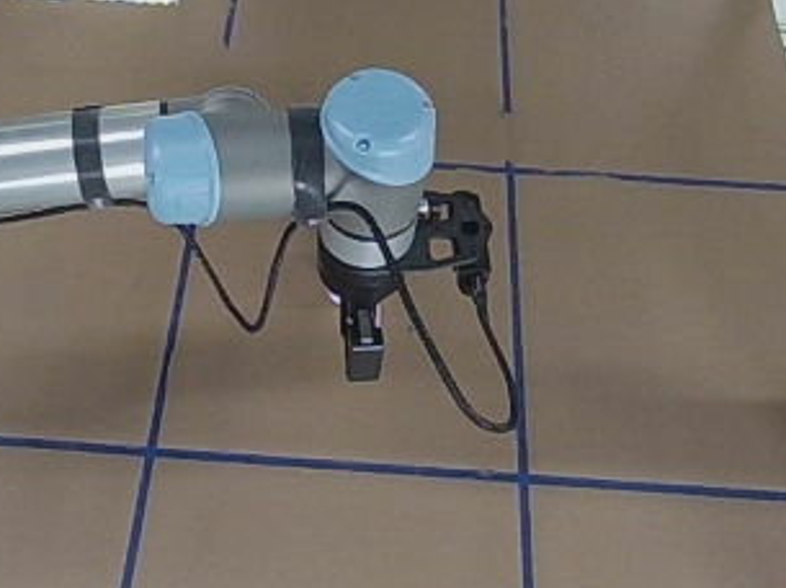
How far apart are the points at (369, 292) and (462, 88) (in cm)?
62.6
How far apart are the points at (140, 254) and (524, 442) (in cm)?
50.2
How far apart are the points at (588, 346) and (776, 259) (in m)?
0.272
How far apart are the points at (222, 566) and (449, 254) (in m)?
0.447
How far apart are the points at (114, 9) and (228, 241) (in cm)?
44.0
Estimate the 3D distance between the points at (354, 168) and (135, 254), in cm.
61.6
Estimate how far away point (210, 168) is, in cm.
61.4
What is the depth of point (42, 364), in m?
1.083
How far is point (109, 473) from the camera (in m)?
1.013
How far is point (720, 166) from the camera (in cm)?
124.3
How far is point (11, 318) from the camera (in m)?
1.116
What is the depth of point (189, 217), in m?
0.632
